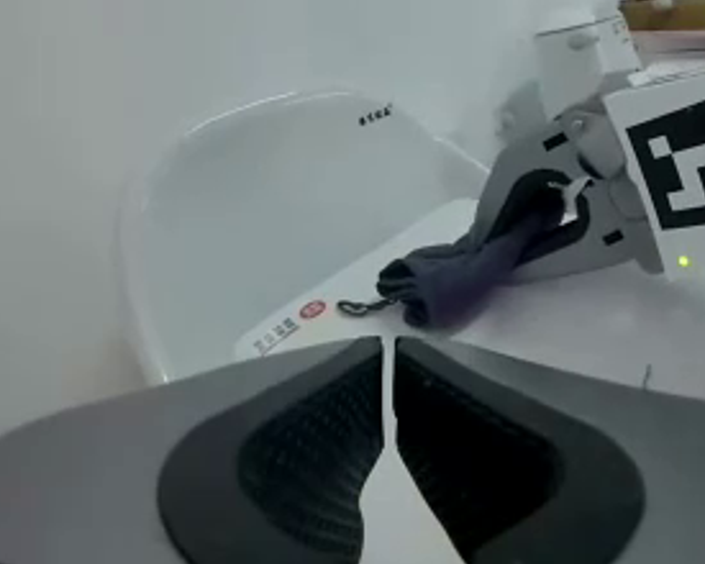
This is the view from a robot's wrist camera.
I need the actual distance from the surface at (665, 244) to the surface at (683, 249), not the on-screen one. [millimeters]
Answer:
9 mm
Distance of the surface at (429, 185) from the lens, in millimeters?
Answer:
430 mm
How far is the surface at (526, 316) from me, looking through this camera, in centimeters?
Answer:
25.2 cm
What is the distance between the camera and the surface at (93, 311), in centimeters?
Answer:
55.5 cm
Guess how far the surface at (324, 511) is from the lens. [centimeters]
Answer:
9.5 cm
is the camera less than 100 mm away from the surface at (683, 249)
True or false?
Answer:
False
